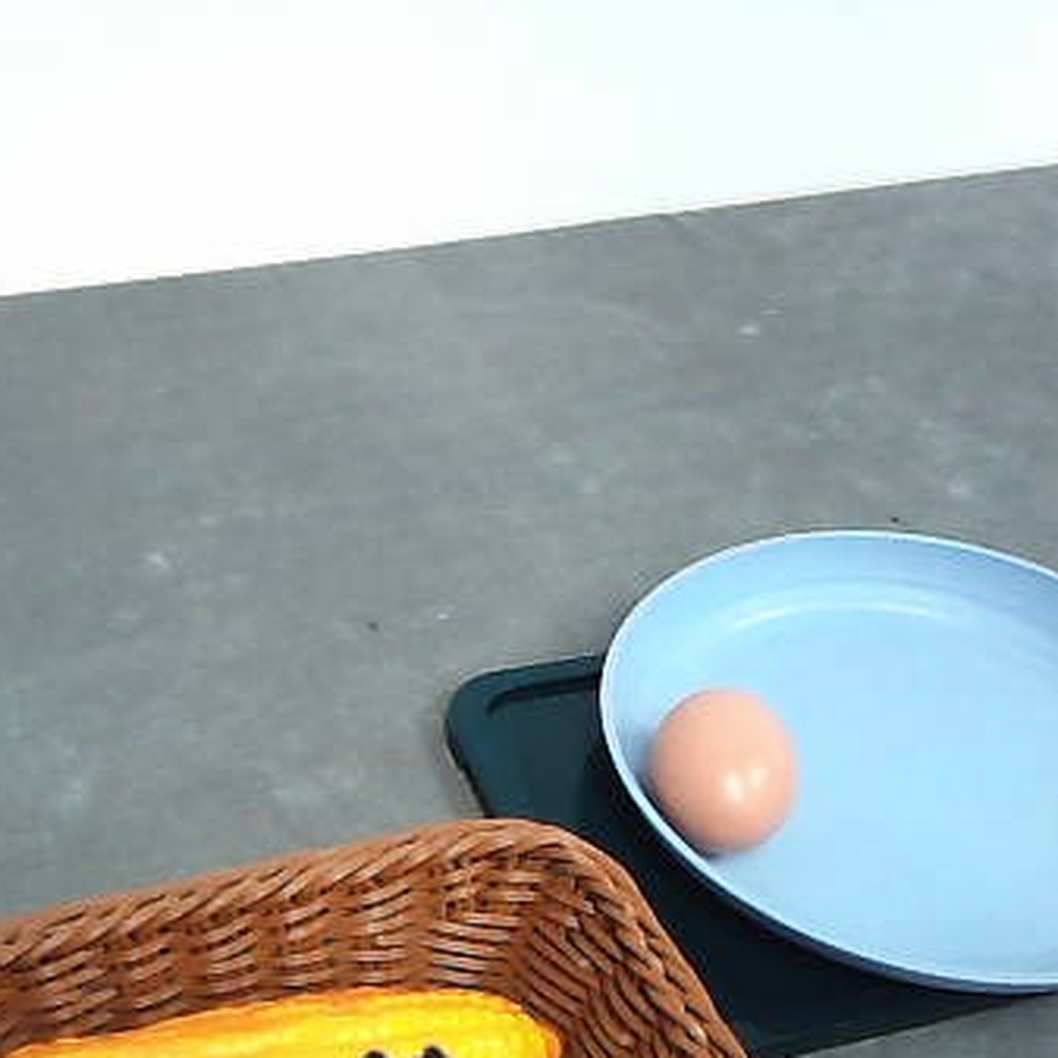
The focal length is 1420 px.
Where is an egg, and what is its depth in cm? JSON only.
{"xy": [720, 758], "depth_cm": 42.9}
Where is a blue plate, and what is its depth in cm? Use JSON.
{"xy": [1034, 805], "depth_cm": 46.9}
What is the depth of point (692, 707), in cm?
44.8
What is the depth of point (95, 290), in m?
0.713
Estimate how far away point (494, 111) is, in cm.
73.3
